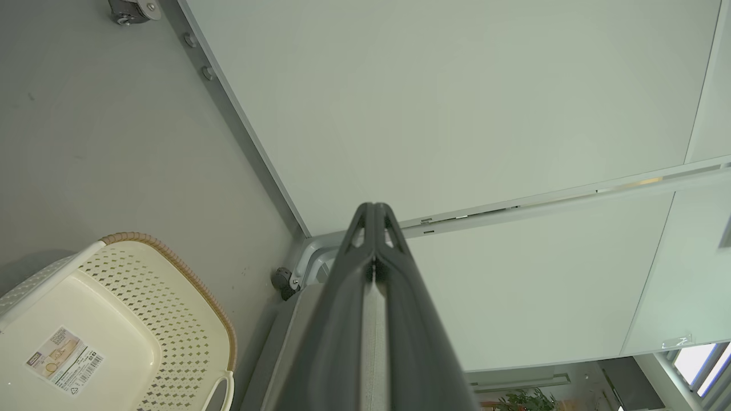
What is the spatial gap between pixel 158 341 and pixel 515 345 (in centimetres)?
135.3

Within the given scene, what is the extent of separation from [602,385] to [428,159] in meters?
4.241

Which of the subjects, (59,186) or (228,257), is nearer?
(59,186)

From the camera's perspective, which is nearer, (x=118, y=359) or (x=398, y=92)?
(x=118, y=359)

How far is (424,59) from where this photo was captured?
65.4cm

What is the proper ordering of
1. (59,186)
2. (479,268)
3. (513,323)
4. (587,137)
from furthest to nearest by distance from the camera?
1. (513,323)
2. (479,268)
3. (587,137)
4. (59,186)

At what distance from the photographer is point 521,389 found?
3.548 meters

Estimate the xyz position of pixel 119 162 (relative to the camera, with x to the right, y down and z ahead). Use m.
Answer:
(-0.449, -0.061, 0.497)

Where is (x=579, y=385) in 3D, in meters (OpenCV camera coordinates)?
(2.634, 2.330, 3.255)

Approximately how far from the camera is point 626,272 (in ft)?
3.112

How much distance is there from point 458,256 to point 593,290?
21.23 inches

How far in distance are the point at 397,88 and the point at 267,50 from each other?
1.077 ft

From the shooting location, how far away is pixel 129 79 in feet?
1.794

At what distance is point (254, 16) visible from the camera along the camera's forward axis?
2.074 feet

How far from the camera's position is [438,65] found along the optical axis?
0.658 m

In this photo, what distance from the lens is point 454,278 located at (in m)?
1.049

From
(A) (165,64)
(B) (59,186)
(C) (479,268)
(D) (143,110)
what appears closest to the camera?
(B) (59,186)

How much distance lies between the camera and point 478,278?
3.388 ft

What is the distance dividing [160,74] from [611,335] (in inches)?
72.04

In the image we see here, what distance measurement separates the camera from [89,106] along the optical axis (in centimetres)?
46.6

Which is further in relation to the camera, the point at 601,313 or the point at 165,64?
the point at 601,313

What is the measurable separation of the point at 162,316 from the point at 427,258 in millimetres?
792

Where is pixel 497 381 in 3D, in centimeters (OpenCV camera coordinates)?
(181.3, 254.0, 371.4)
